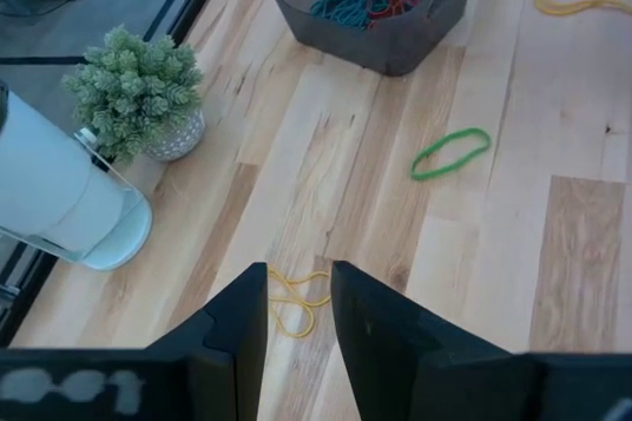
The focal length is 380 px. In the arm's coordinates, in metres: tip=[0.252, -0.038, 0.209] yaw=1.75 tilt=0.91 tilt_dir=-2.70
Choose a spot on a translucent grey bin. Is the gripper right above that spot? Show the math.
Translucent grey bin: pixel (389, 47)
Spot straight below the gripper: (371, 375)
Error right in the picture: about 0.061 m
Error up in the picture: about 0.298 m
Picture right, in the arm's axes = (cos(yaw), sin(yaw)) = (cos(1.75), sin(1.75)) = (-0.178, 0.984)
Picture up, in the arm's axes = (-sin(yaw), cos(yaw)) = (-0.984, -0.178)
Move = error right * picture right + error up * picture up = 0.061 * (-0.178, 0.984) + 0.298 * (-0.984, -0.178) = (-0.304, 0.007) m
New position = tip + move = (0.252, -0.038) + (-0.304, 0.007) = (-0.052, -0.031) m
Distance to move = sqrt((-0.304)^2 + 0.007^2) = 0.304 m
Lined up (within 0.02 m)? 0.304 >= 0.02, so no
